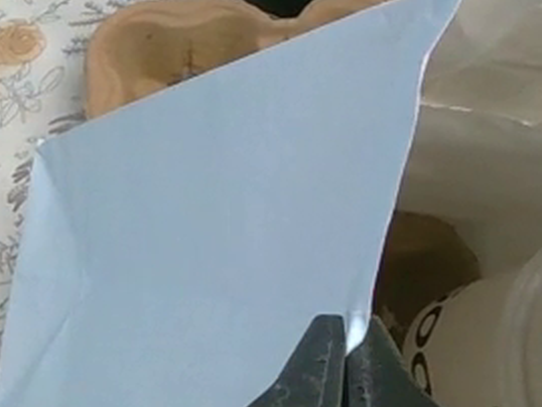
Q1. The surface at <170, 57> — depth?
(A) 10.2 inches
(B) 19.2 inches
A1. B

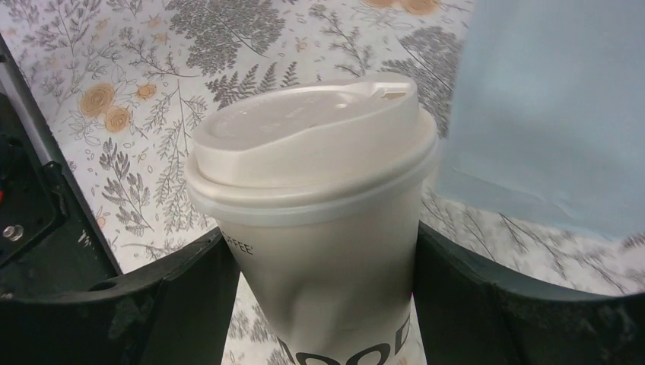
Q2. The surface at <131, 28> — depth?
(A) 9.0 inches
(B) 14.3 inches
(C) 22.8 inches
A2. B

